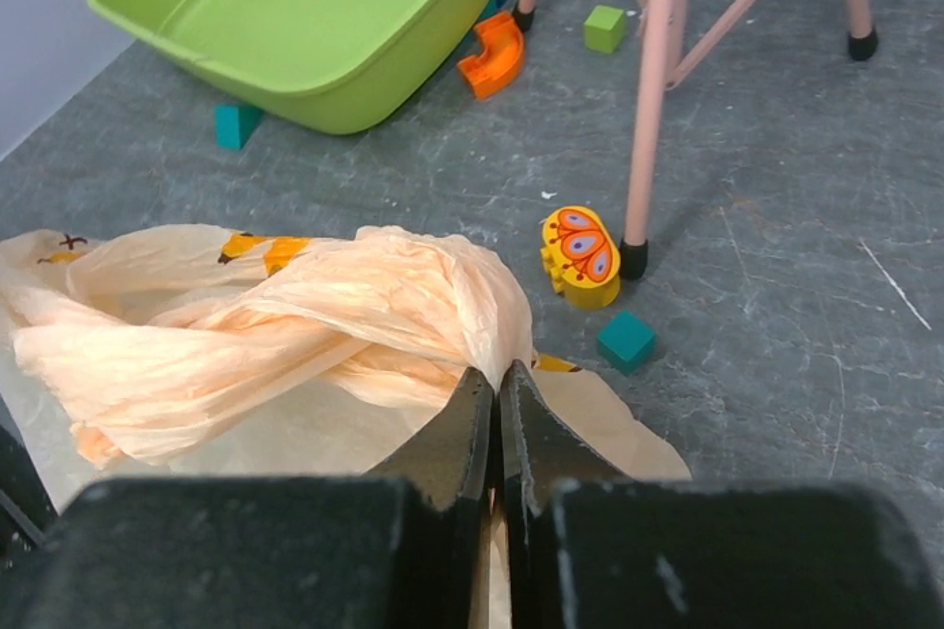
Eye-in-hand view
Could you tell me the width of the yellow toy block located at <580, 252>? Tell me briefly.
In reality, the yellow toy block located at <580, 252> is 4.5 cm wide.
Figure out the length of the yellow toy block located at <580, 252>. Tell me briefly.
Along its longest axis, the yellow toy block located at <580, 252> measures 6.9 cm.
